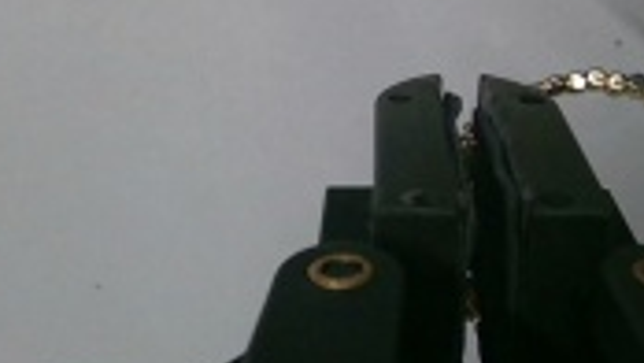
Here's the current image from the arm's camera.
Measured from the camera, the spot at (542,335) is 7.5cm away.
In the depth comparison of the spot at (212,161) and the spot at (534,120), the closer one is the spot at (534,120).
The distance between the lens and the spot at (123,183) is 16.0cm.
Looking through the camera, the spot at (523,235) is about 7.2cm away.
